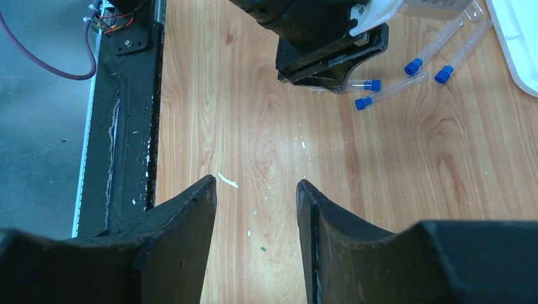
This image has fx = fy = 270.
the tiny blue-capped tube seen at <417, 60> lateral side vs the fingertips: right
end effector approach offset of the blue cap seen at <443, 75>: 17 cm
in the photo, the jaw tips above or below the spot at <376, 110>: below
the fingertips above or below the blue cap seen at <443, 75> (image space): below
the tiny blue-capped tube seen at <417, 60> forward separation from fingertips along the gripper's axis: 19 cm
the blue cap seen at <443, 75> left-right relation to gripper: right
